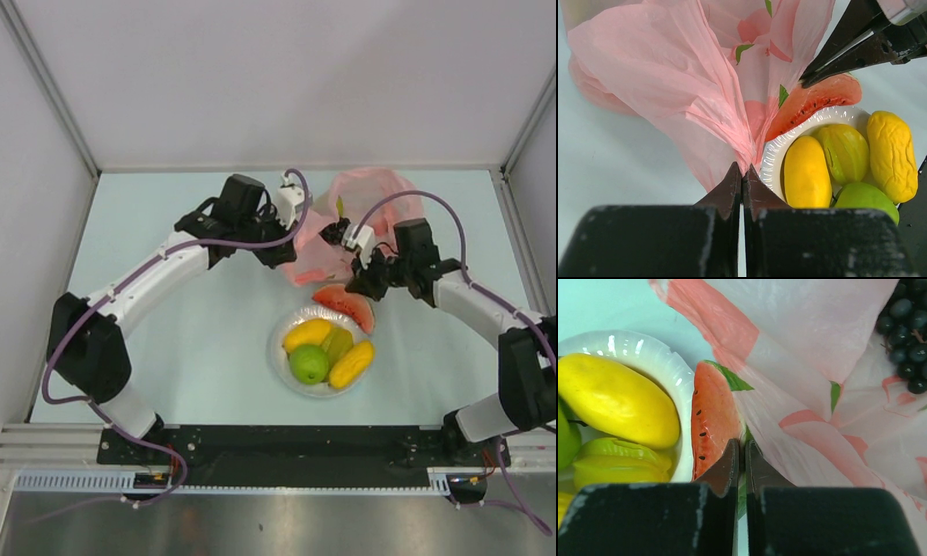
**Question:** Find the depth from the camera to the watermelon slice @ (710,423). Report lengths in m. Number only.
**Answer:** 0.165

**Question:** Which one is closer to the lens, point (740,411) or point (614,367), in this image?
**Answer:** point (740,411)

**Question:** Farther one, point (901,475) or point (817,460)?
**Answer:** point (901,475)

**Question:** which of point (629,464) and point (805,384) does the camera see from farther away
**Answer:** point (629,464)

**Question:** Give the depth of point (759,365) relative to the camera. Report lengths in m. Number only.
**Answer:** 0.141

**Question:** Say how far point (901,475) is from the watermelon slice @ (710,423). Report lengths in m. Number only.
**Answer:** 0.204

